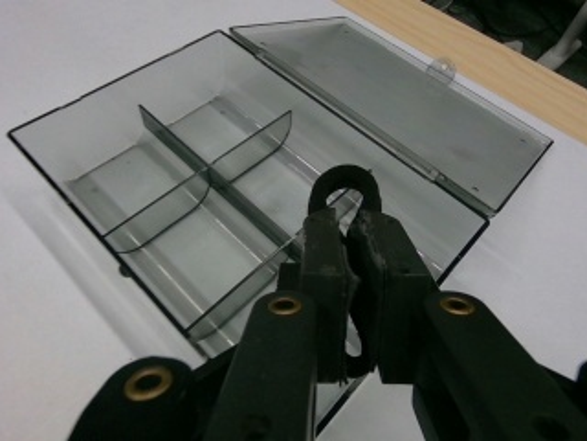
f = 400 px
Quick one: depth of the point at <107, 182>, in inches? It's roughly 8.9 in from the lens.
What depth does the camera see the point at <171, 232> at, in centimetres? 21.0 cm, roughly.
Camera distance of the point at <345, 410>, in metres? Depth: 0.169 m.
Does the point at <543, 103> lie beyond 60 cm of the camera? no
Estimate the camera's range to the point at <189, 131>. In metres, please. 0.249 m or so.
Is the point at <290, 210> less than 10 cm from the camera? no
